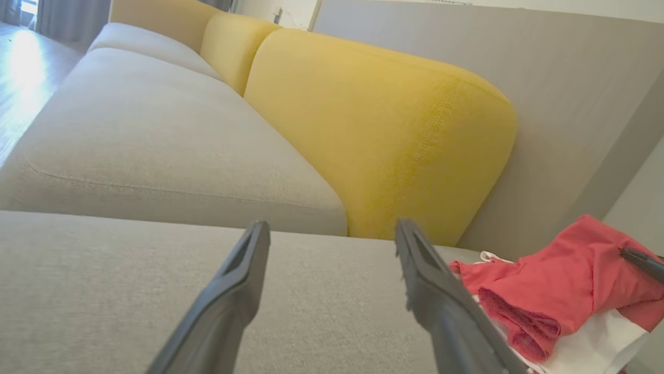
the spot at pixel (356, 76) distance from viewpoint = 31.6 in
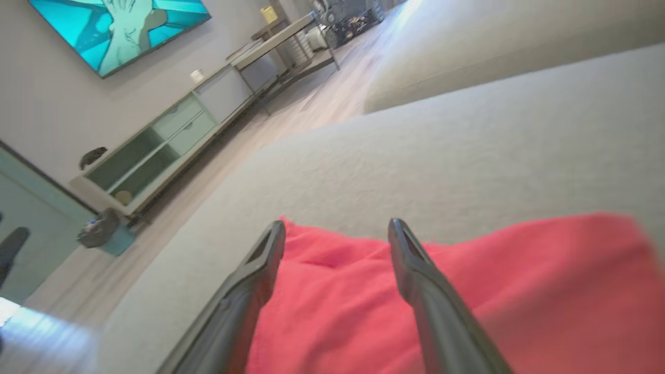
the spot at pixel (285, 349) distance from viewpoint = 4.7 in
